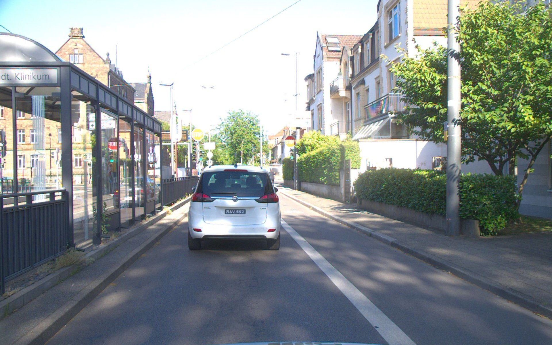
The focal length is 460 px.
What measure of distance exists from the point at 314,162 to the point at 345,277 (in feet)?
69.7

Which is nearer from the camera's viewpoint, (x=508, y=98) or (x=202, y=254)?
(x=202, y=254)

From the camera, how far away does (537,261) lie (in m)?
7.08

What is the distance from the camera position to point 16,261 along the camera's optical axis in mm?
4978

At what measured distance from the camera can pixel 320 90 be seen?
4447cm

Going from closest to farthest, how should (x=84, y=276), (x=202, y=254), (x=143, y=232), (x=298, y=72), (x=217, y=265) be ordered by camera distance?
(x=84, y=276)
(x=217, y=265)
(x=202, y=254)
(x=143, y=232)
(x=298, y=72)

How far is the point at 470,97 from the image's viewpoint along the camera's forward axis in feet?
34.9

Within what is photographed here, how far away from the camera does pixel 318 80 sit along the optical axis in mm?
45453

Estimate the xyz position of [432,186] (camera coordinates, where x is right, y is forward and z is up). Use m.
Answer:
(3.78, 11.57, -0.39)

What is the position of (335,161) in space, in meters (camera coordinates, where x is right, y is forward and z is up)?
(2.62, 21.95, 0.37)

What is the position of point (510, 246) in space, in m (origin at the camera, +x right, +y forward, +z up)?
(4.18, 8.44, -1.33)

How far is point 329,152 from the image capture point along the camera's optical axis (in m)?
23.4

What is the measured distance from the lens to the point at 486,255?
25.6 ft

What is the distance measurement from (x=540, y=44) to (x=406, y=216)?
5.92 metres

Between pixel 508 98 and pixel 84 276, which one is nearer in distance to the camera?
pixel 84 276

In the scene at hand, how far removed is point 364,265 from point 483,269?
1.79m

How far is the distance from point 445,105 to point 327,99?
31.3m

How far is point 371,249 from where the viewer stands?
9.35 meters

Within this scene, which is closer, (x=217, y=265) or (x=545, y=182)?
(x=217, y=265)

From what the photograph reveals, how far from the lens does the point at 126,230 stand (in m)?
9.58

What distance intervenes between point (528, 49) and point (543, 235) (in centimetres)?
354

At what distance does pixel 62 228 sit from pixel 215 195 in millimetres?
2683

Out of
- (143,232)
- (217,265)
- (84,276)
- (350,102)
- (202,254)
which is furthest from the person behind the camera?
(350,102)
